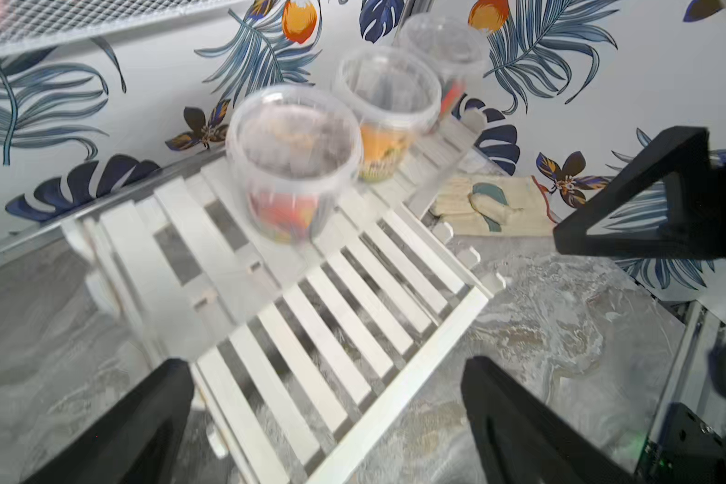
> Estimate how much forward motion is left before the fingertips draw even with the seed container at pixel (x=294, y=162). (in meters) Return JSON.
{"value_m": 0.080}
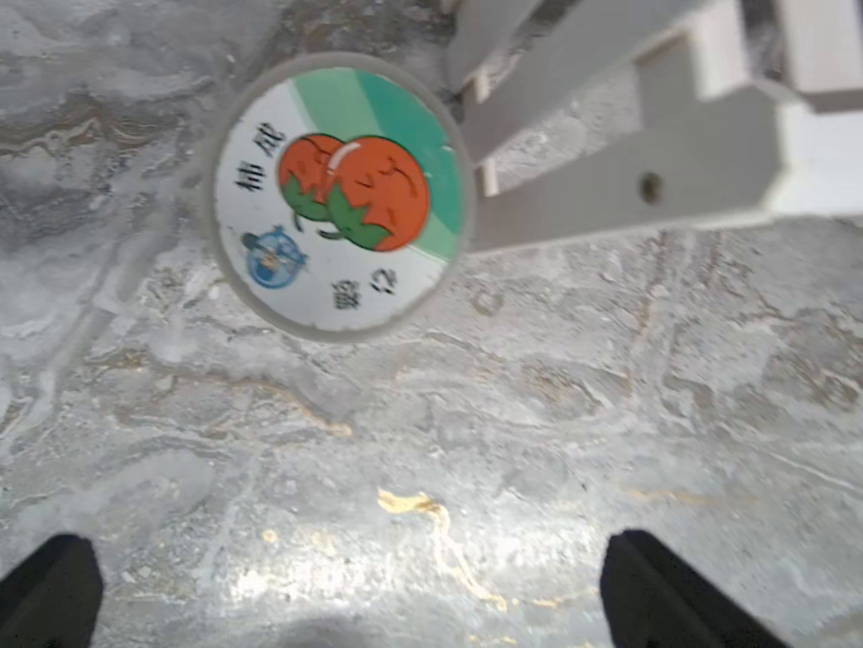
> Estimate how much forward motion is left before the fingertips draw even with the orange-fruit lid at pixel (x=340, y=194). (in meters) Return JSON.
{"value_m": 0.093}
